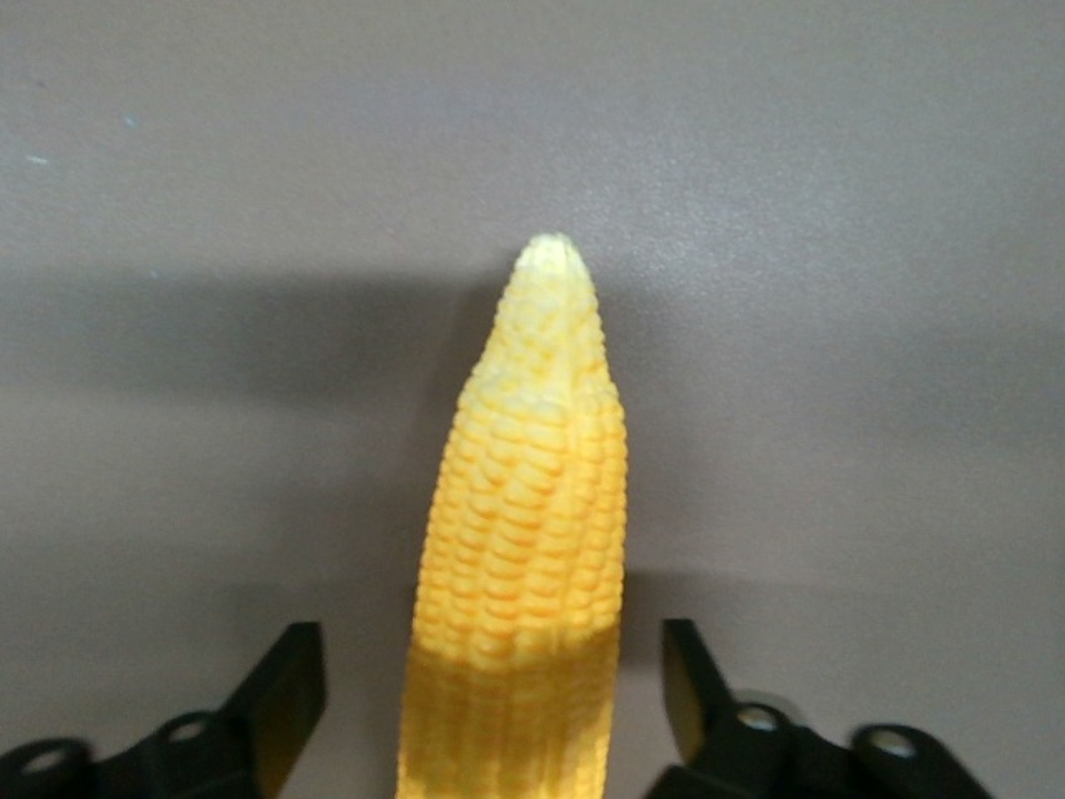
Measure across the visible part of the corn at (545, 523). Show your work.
Physical span ≈ 3.8 cm
Edge pixels: (432, 512), (622, 531)
Apparent span = √((622 - 432)² + (531 - 512)²) = 191 px
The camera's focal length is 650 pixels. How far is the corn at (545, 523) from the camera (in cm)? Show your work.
Distance from the camera = focal length · physical span / apparent span = 650 · 3.8 / 191 = 12.9 cm
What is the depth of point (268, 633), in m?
0.167
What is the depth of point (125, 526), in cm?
16.2
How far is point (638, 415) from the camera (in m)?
0.157
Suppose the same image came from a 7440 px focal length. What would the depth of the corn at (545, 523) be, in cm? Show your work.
Distance from the camera = focal length · physical span / apparent span = 7440 · 3.8 / 191 = 148.0 cm
